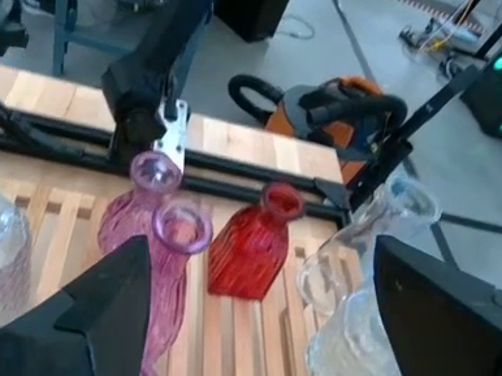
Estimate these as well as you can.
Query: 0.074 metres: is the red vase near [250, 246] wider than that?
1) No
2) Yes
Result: 1
